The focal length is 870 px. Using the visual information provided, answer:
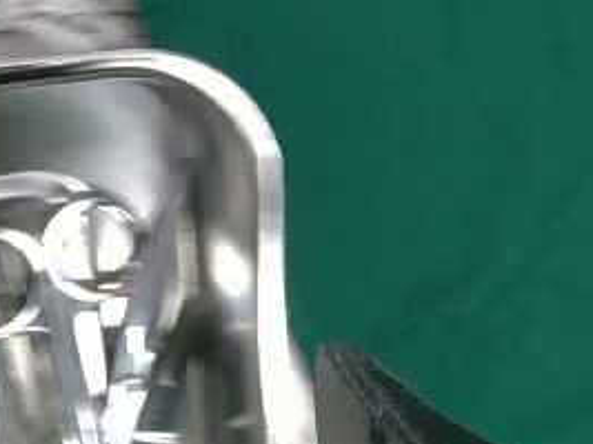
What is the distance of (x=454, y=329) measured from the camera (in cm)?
26.4

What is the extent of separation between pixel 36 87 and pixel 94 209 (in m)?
0.03

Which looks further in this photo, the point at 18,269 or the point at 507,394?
the point at 507,394

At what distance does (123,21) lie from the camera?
8.20 inches

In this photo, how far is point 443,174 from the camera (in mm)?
249

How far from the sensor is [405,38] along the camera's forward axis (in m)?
0.23

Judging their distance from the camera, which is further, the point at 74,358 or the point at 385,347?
the point at 385,347

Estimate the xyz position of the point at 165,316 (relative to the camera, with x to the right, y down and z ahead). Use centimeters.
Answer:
(-3.5, 2.5, 23.1)

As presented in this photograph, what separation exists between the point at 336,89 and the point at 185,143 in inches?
1.64

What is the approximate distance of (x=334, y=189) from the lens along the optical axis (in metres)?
0.24

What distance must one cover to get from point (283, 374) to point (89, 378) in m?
0.06

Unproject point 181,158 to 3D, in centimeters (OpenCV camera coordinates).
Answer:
(-3.0, -1.6, 22.1)

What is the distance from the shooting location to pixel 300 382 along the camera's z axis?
0.828 feet

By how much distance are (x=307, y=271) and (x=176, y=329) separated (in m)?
0.04

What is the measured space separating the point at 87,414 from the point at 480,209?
0.409 ft

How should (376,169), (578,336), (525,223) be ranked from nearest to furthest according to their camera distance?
1. (376,169)
2. (525,223)
3. (578,336)

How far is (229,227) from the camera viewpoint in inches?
8.27

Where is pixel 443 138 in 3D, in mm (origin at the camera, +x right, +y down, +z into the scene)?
(39, -23, 246)

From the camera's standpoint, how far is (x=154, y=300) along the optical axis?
0.749 ft

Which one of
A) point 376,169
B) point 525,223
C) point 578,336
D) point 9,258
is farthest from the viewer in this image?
point 578,336

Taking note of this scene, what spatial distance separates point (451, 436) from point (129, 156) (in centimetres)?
13.5

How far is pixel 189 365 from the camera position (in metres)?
0.24

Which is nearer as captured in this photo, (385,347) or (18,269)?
(18,269)
